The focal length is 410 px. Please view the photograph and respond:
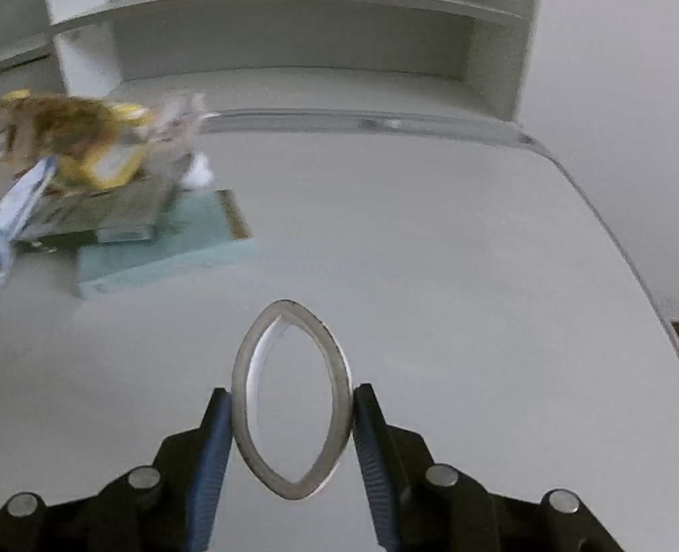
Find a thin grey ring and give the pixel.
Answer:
(291,308)

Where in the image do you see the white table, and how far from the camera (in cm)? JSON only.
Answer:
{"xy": [493, 331], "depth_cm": 19.9}

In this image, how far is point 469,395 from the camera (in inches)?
6.75

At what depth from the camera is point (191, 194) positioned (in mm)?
262

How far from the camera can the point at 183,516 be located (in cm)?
6.2

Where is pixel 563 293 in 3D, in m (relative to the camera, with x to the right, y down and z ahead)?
(0.136, 0.008, 0.224)

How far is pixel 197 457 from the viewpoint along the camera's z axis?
79 mm

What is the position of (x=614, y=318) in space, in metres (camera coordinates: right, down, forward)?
(0.171, 0.023, 0.213)

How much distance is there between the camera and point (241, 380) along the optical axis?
0.119 metres

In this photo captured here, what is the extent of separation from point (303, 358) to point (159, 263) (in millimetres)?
95

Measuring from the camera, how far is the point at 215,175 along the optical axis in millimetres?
287

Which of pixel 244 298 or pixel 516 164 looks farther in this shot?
pixel 516 164

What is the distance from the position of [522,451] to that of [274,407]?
108 mm

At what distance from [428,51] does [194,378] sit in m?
0.501

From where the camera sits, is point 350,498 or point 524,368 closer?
point 350,498

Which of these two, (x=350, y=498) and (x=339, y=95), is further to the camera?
(x=339, y=95)

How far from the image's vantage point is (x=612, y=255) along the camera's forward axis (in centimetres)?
25.7

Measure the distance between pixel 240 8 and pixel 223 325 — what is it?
17.18 inches

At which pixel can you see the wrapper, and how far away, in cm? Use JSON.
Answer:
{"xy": [13, 216], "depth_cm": 19.0}

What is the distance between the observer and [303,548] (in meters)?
0.120
